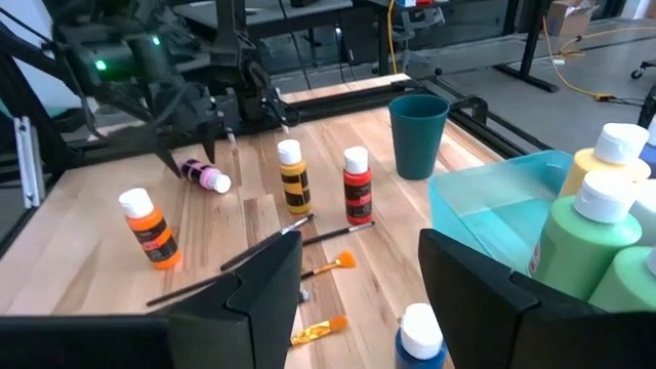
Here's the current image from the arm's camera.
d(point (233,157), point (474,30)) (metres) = 4.235
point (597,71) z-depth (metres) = 3.019
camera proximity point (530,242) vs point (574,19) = point (530,242)
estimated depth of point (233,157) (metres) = 0.600
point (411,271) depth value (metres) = 0.362
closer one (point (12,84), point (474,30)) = point (12,84)
